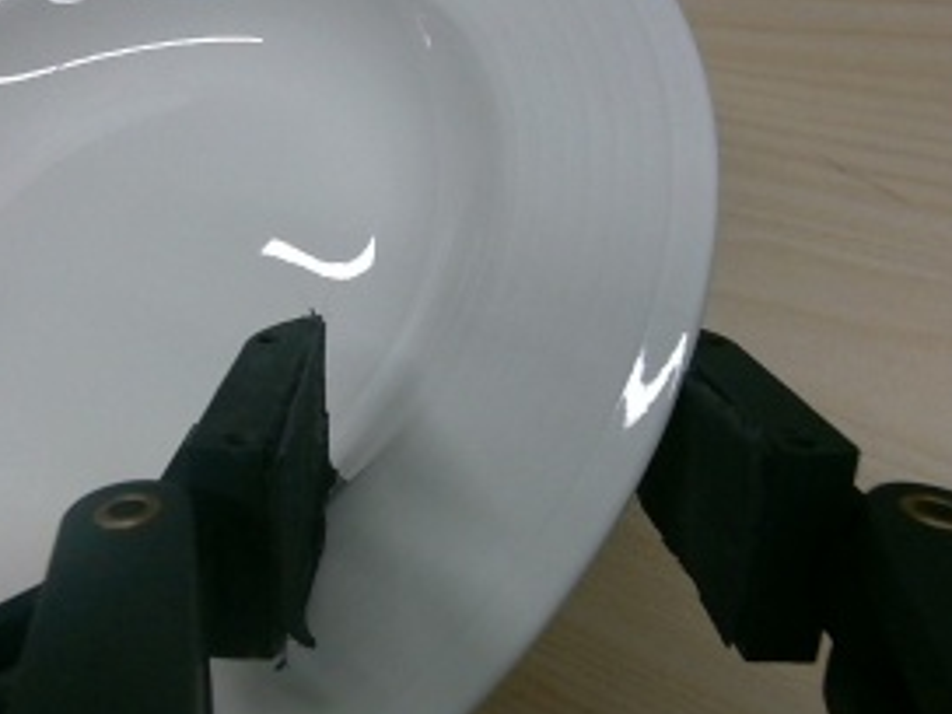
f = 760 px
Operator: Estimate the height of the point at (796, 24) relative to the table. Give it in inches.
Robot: Approx. 0.0 inches
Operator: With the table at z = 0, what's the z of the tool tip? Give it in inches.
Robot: Approx. 2.9 inches
